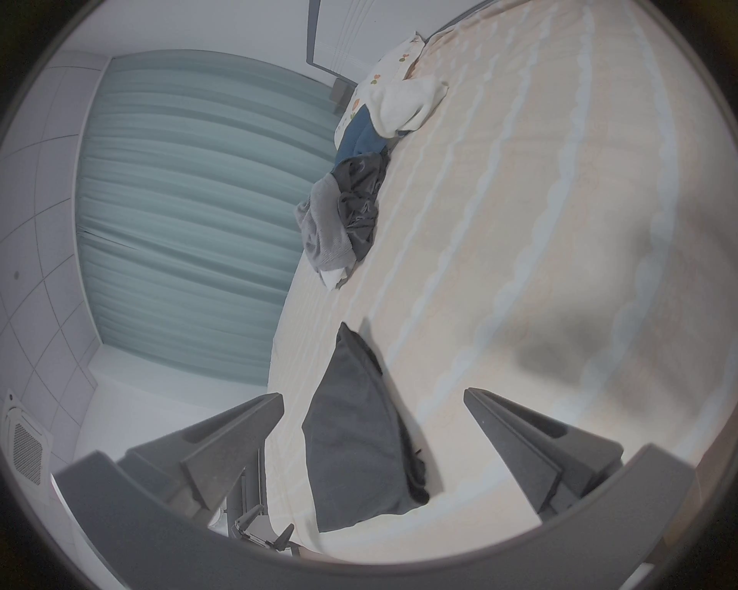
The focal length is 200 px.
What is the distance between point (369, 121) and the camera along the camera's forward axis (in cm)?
30.9

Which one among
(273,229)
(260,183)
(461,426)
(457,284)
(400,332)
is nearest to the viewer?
(461,426)

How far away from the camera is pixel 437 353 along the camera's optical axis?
0.168 metres

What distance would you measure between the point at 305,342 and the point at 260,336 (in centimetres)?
172.8

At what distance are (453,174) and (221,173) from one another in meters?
1.653

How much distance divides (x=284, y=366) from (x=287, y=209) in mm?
1176

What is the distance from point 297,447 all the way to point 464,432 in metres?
0.510

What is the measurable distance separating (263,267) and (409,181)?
1.645m

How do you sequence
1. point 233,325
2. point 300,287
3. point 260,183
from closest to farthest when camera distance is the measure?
1. point 300,287
2. point 260,183
3. point 233,325

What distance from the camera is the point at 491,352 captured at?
12.5cm

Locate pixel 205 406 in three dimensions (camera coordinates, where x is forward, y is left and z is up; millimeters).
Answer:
(1813, 2001, -1360)

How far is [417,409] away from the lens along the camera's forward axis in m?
0.167

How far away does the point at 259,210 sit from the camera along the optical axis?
1353mm

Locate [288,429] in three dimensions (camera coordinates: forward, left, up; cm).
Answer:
(54.5, 25.7, -43.0)

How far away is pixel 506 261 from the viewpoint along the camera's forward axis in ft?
0.427

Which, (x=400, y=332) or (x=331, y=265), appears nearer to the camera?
(x=400, y=332)

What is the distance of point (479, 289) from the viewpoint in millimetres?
148

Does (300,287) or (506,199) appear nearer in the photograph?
(506,199)

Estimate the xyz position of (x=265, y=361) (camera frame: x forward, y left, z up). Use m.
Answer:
(2.201, 1.260, -0.797)

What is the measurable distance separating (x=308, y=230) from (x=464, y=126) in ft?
0.995

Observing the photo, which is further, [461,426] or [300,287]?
[300,287]

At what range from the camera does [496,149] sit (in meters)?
0.150

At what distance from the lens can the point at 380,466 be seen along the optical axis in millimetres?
169
